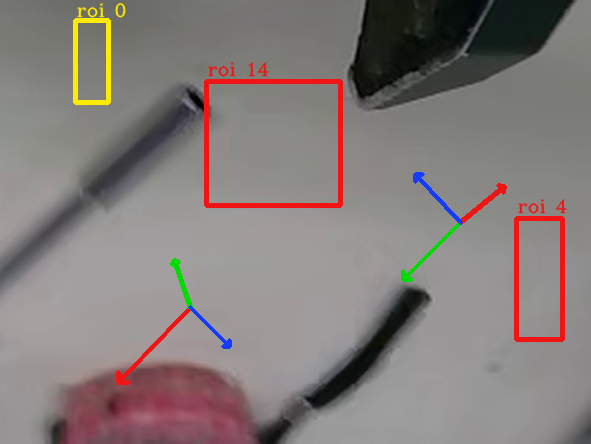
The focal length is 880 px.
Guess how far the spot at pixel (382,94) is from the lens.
97 mm.
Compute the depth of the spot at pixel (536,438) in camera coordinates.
305 mm.
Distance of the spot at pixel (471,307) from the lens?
254 mm.
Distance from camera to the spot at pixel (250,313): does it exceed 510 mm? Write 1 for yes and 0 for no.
0
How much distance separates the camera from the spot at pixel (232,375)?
265 mm.
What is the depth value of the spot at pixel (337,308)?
248 mm.
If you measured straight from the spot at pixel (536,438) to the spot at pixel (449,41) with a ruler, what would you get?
251 mm.
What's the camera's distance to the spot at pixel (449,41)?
76 mm.
